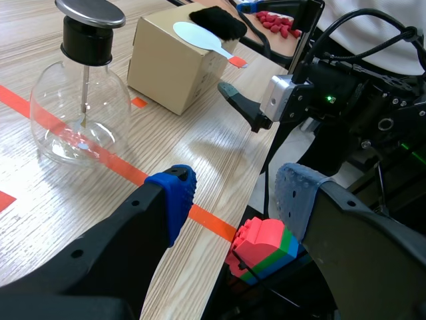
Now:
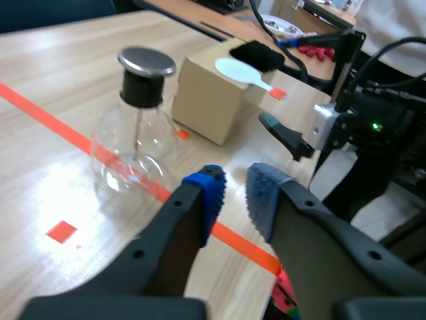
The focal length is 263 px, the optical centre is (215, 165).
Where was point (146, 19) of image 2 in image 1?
out of view
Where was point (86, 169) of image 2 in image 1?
[27, 135]
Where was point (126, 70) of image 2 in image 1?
[66, 16]
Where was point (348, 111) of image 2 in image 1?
[304, 82]
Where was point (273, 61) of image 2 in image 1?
[235, 28]
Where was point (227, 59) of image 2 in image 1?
[187, 23]
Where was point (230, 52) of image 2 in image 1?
[190, 15]
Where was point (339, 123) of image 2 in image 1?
[296, 95]
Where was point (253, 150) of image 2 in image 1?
[213, 121]
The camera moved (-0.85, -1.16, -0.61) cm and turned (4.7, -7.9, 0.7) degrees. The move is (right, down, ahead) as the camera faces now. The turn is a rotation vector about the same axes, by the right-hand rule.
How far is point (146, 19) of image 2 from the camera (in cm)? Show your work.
In image 1: out of view, so can't triangulate
Depth by eye: about 69.3 cm
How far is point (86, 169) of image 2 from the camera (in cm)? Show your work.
In image 1: (27, 135)
Lens distortion: small
Without the rotation = (27, 135) rotated by (-4.7, 7.9, -0.7) degrees = (78, 160)
Parallax in y = 160 - 169 = -9 px, too small to triangulate
Depth by eye: about 31.6 cm
